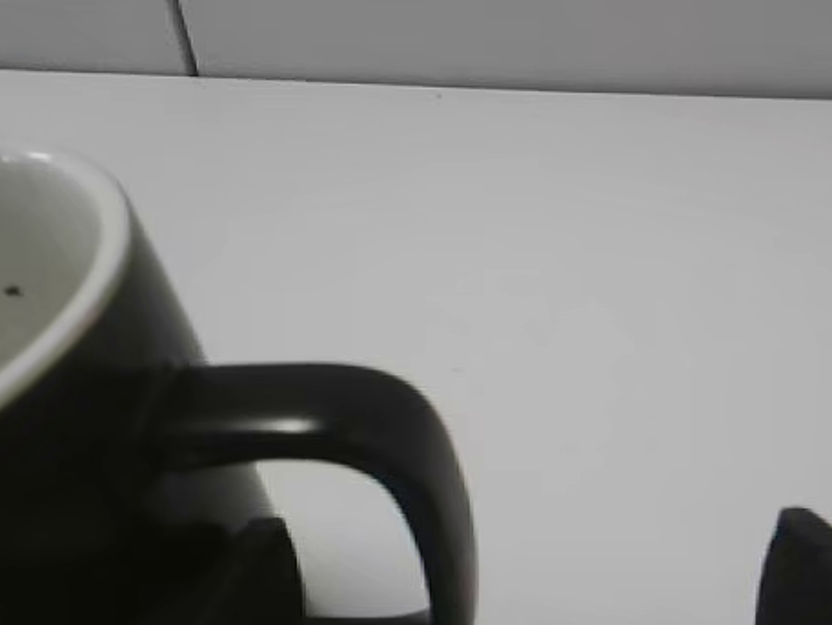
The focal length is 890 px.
Where does the mug located at <64, 420> sit, left or right, with respect to the gripper? left
How far is the mug located at <64, 420> from me, looking through this camera? 80 mm
